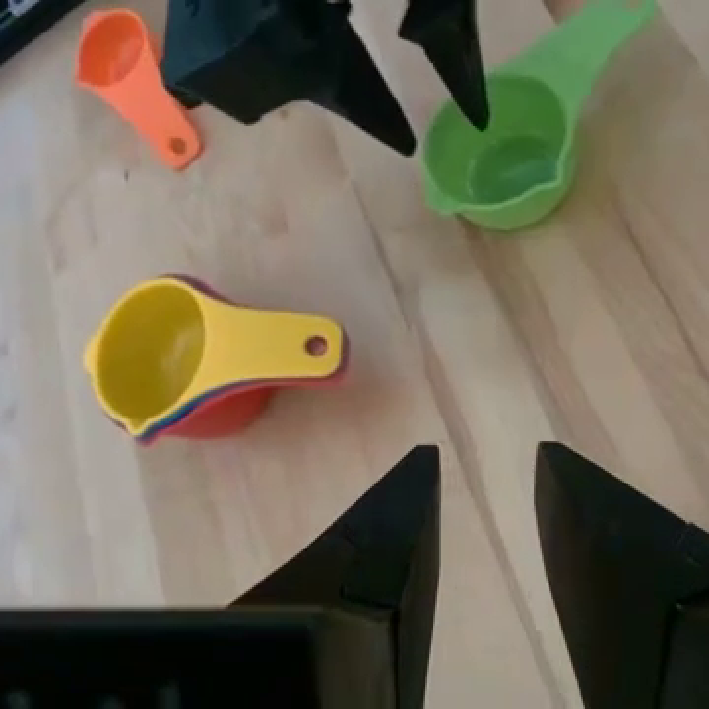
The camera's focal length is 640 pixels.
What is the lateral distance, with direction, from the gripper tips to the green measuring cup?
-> Right by 2.0 cm
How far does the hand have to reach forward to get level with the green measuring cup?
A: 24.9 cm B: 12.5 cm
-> A: 24.9 cm
